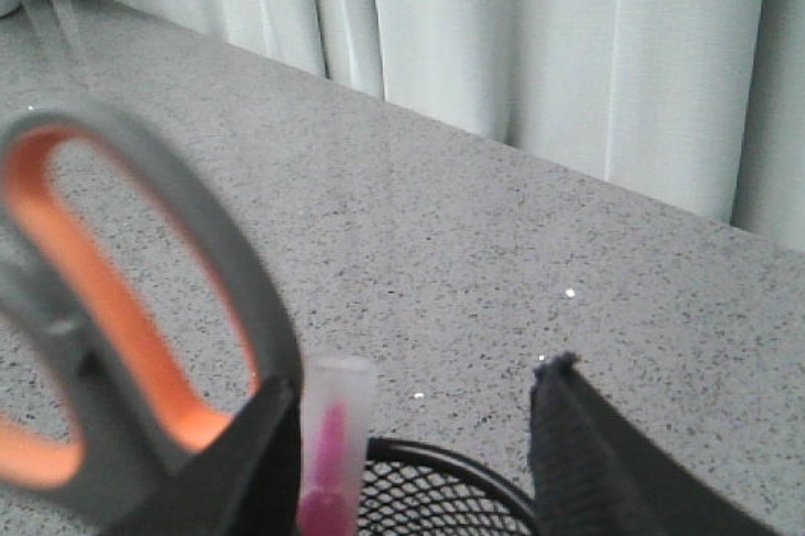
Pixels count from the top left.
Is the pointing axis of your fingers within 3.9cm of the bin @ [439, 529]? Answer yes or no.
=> No
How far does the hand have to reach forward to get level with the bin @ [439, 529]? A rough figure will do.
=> It's 3cm.
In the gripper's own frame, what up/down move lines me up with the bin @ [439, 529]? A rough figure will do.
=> Shift 5cm down.
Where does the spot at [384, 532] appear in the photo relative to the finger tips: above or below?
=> The spot at [384, 532] appears below the finger tips in the photo.
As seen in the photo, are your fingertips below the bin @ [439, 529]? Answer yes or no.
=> No.
